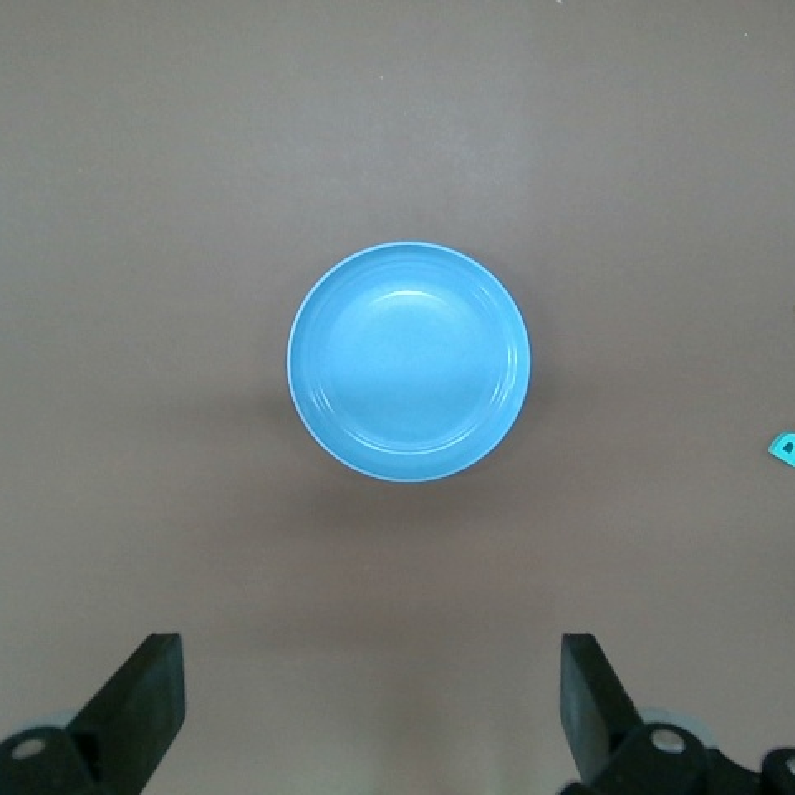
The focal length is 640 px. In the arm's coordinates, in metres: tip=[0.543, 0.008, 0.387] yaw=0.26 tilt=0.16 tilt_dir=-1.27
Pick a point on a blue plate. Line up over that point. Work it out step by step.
Blue plate: at (406, 346)
Going straight down, the gripper lands at: (398, 363)
Gap right in the picture: about 0.008 m
Gap up in the picture: about 0.014 m
Picture right, in the arm's axes = (cos(yaw), sin(yaw)) = (cos(0.26), sin(0.26)) = (0.966, 0.257)
Picture up, in the arm's axes = (-sin(yaw), cos(yaw)) = (-0.257, 0.966)
Move = gap right * picture right + gap up * picture up = 0.008 * (0.966, 0.257) + 0.014 * (-0.257, 0.966) = (0.004, 0.016) m
Goal = tip + move = (0.543, 0.008) + (0.004, 0.016) = (0.547, 0.024) m
Length of the move = sqrt(0.004^2 + 0.016^2) = 0.016 m
Lined up to begin with (within 0.02 m)? 0.016 < 0.02, so yes
